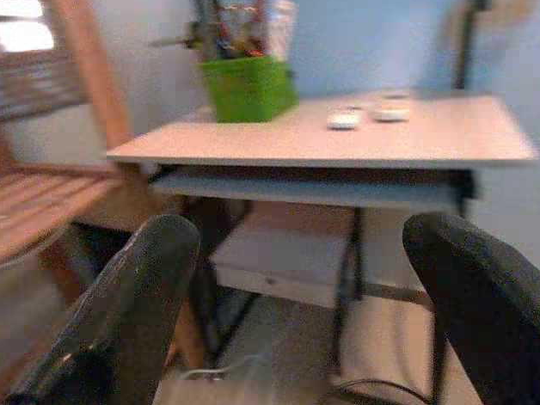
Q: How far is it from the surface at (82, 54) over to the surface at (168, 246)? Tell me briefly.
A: Estimated: 675 mm.
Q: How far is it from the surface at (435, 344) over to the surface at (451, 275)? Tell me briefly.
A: Estimated: 698 mm.
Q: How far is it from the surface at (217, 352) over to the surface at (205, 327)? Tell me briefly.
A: Estimated: 110 mm.
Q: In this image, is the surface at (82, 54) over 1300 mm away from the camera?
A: no
